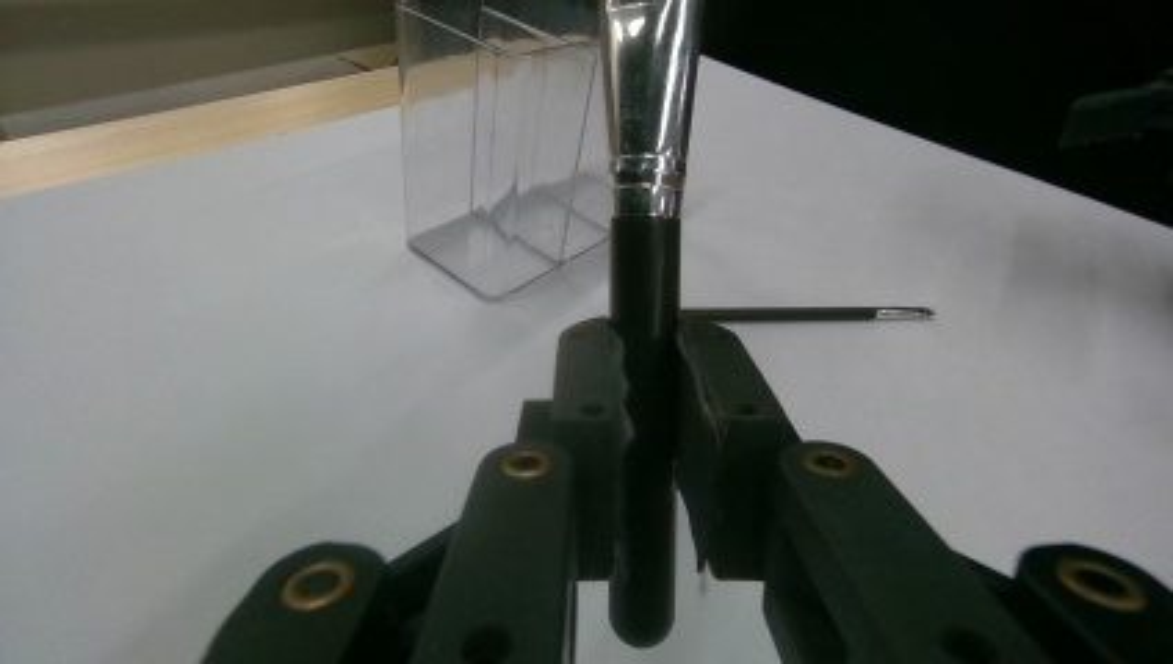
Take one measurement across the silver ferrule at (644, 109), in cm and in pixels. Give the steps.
True size ≈ 1.1 cm
Edges: (610, 109), (690, 109)
Apparent size = 690 - 610 = 80 px
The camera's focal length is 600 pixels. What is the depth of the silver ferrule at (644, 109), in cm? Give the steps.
Distance = focal length × true size / apparent size = 600 × 1.1 / 80 = 8.2 cm
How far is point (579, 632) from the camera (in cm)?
15.6
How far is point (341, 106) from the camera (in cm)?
41.4
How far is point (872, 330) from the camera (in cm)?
28.1
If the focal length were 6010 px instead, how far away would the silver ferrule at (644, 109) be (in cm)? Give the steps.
Distance = focal length × true size / apparent size = 6010 × 1.1 / 80 = 82.6 cm
